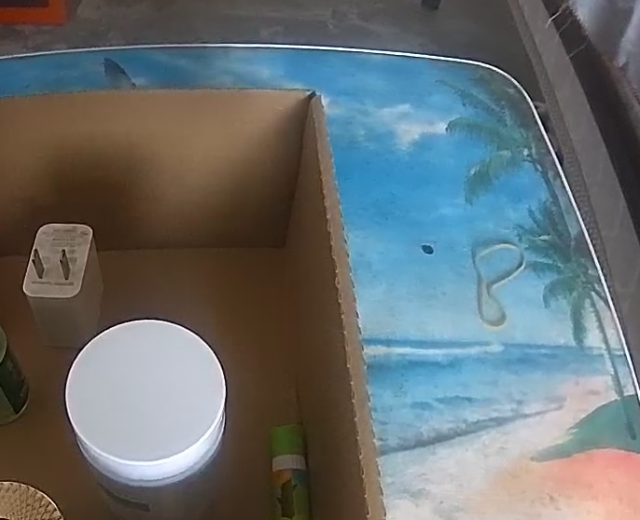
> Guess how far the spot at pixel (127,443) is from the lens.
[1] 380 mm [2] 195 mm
2
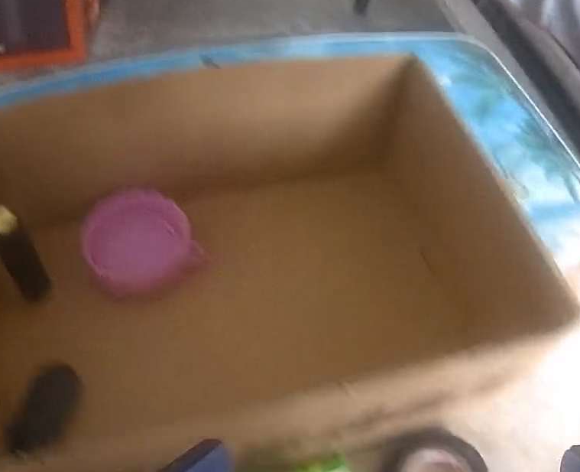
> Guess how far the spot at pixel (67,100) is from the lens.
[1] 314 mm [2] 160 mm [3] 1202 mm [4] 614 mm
1
